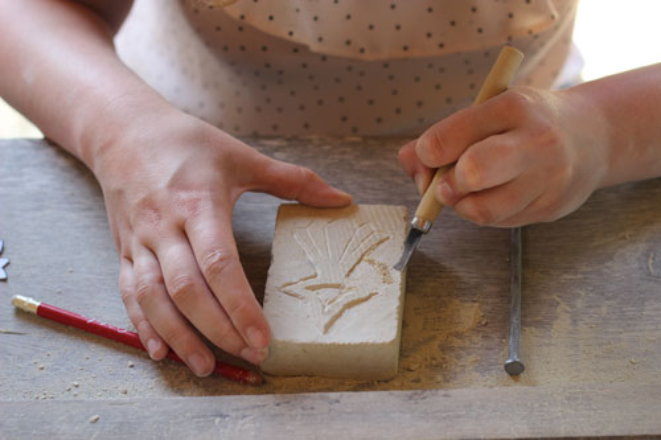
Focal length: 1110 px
Measured across, the red pencil at pixel (120, 334) comes to 0.007 m.
Width-wise, the pale carving stone at pixel (336, 291) comes in at 0.083 m.
The red pencil at pixel (120, 334) and the metal rod on table at pixel (516, 305) sit about 0.243 m from each other.
In camera coordinates, the metal rod on table at pixel (516, 305) has a depth of 0.686 m.
Taking its longest dimension, the red pencil at pixel (120, 334) measures about 0.161 m.
The camera is separated from the pale carving stone at pixel (336, 291) by 0.672 m.
